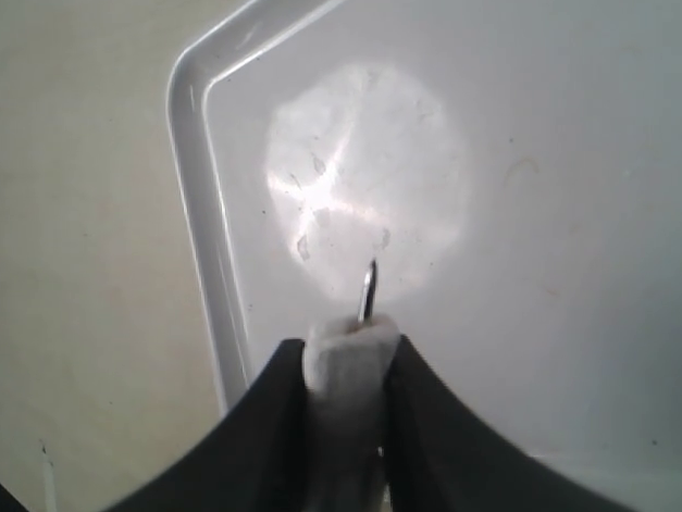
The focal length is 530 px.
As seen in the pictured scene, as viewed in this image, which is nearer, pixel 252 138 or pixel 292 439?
pixel 292 439

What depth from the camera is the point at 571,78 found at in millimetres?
147

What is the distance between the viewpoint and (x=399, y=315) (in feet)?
0.637

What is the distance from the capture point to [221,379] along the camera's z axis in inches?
10.09

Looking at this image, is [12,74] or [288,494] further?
[12,74]

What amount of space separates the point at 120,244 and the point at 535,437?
255 mm

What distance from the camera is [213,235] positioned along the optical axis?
0.844 ft

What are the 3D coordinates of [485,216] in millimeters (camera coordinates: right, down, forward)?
(45, -12, 168)

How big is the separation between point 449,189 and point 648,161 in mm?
57

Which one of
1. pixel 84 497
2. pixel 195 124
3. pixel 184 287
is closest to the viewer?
pixel 195 124

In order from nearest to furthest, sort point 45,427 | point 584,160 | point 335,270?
point 584,160 → point 335,270 → point 45,427

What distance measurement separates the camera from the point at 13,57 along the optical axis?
394 millimetres

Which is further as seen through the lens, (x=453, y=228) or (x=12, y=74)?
(x=12, y=74)

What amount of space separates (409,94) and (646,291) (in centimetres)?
9.4

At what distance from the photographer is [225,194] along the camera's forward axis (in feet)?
0.825

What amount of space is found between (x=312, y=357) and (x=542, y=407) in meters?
0.098

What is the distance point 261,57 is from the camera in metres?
0.225

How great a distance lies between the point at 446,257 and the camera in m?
0.179

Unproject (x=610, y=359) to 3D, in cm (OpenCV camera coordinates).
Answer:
(7.4, 2.8, 15.0)

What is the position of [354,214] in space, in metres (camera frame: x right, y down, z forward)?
(0.005, -0.016, 0.203)

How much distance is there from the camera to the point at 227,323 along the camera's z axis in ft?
0.841

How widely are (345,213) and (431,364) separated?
0.064m

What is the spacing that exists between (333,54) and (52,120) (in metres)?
0.253
